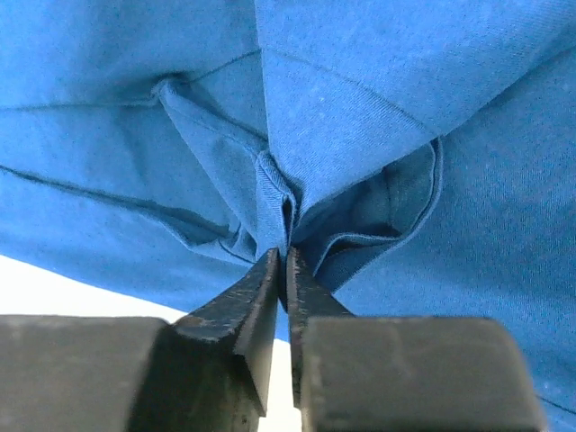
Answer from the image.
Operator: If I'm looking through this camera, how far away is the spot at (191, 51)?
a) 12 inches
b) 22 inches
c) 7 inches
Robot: c
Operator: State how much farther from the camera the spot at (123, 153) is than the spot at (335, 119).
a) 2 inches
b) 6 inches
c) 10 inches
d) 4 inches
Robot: d
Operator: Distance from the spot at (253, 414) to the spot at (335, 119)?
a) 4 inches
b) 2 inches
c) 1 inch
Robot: a
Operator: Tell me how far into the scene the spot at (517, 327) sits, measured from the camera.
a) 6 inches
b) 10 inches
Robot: a
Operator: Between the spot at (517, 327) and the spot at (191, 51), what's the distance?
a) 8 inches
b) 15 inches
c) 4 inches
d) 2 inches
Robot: a
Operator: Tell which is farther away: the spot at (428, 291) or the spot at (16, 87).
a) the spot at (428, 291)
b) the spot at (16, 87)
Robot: b
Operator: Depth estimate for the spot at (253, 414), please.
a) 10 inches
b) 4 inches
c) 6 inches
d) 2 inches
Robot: b
